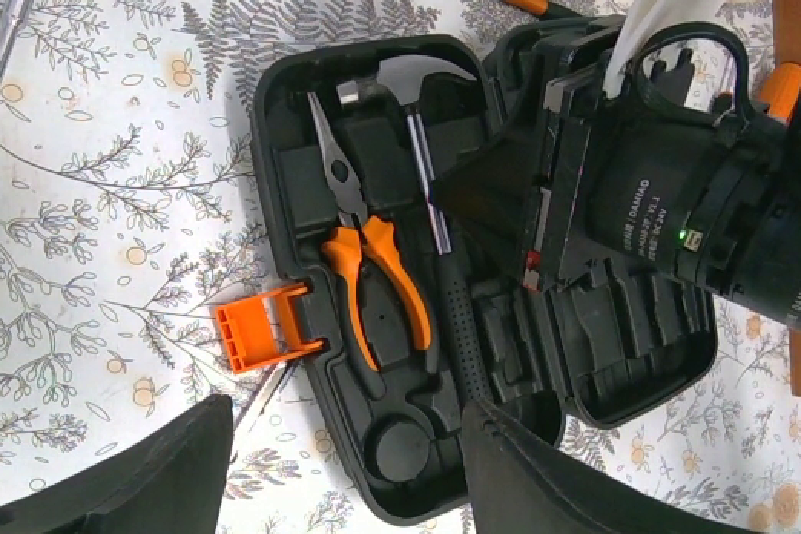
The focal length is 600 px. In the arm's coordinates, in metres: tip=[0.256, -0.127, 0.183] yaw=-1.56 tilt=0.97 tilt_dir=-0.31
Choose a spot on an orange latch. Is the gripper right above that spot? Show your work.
Orange latch: pixel (252, 347)
Spot straight below the gripper: (207, 376)
Gap right in the image: about 0.021 m
Gap up in the image: about 0.014 m
Image right, in the arm's axes = (cos(yaw), sin(yaw)) = (cos(-1.56), sin(-1.56)) = (0.011, -1.000)
Image up, in the arm's axes = (-sin(yaw), cos(yaw)) = (1.000, 0.011)
Move = gap right * image right + gap up * image up = 0.021 * (0.011, -1.000) + 0.014 * (1.000, 0.011) = (0.014, -0.021) m
Target = tip + move = (0.256, -0.127) + (0.014, -0.021) = (0.270, -0.148) m
Length of the move = sqrt(0.014^2 + (-0.021)^2) = 0.025 m
Lined up (within 0.02 m)? 0.025 >= 0.02, so no
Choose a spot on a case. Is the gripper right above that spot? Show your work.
Case: pixel (603, 349)
Spot straight below the gripper: (207, 376)
Gap right in the image: about 0.259 m
Gap up in the image: about 0.013 m
Image right, in the arm's axes = (cos(yaw), sin(yaw)) = (cos(-1.56), sin(-1.56)) = (0.011, -1.000)
Image up, in the arm's axes = (-sin(yaw), cos(yaw)) = (1.000, 0.011)
Move = gap right * image right + gap up * image up = 0.259 * (0.011, -1.000) + 0.013 * (1.000, 0.011) = (0.016, -0.259) m
Target = tip + move = (0.256, -0.127) + (0.016, -0.259) = (0.272, -0.386) m
Length of the move = sqrt(0.016^2 + (-0.259)^2) = 0.259 m
Lined up (within 0.02 m)? 0.259 >= 0.02, so no
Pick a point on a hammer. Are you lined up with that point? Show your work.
Hammer: pixel (402, 72)
Spot straight below the gripper: (207, 376)
Gap right in the image: about 0.093 m
Gap up in the image: about 0.159 m
Image right, in the arm's axes = (cos(yaw), sin(yaw)) = (cos(-1.56), sin(-1.56)) = (0.011, -1.000)
Image up, in the arm's axes = (-sin(yaw), cos(yaw)) = (1.000, 0.011)
Move = gap right * image right + gap up * image up = 0.093 * (0.011, -1.000) + 0.159 * (1.000, 0.011) = (0.160, -0.091) m
Target = tip + move = (0.256, -0.127) + (0.160, -0.091) = (0.416, -0.218) m
Length of the move = sqrt(0.160^2 + (-0.091)^2) = 0.184 m
Lined up (within 0.02 m)? 0.184 >= 0.02, so no
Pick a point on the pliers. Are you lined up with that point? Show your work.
Pliers: pixel (364, 232)
Spot straight below the gripper: (207, 376)
Gap right in the image: about 0.076 m
Gap up in the image: about 0.075 m
Image right, in the arm's axes = (cos(yaw), sin(yaw)) = (cos(-1.56), sin(-1.56)) = (0.011, -1.000)
Image up, in the arm's axes = (-sin(yaw), cos(yaw)) = (1.000, 0.011)
Move = gap right * image right + gap up * image up = 0.076 * (0.011, -1.000) + 0.075 * (1.000, 0.011) = (0.076, -0.075) m
Target = tip + move = (0.256, -0.127) + (0.076, -0.075) = (0.332, -0.202) m
Length of the move = sqrt(0.076^2 + (-0.075)^2) = 0.107 m
Lined up (within 0.02 m)? 0.107 >= 0.02, so no
